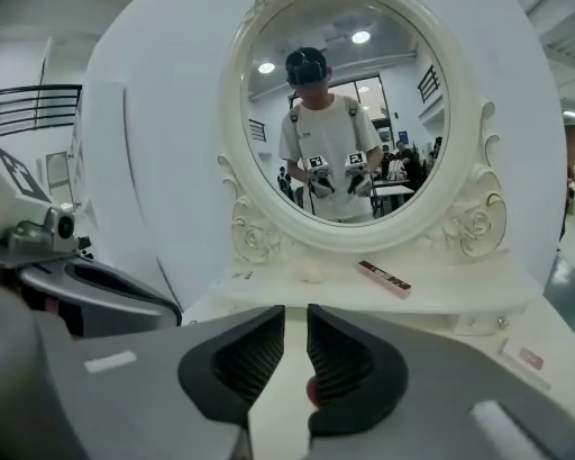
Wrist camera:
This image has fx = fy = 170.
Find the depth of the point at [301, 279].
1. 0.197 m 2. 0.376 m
2

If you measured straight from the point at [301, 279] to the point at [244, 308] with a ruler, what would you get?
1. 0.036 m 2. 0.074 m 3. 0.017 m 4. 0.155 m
4

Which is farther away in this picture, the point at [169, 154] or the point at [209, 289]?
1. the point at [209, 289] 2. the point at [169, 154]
2

